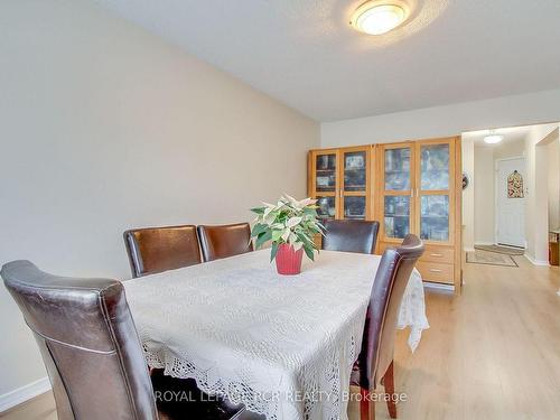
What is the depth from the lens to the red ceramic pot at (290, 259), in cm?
138.8
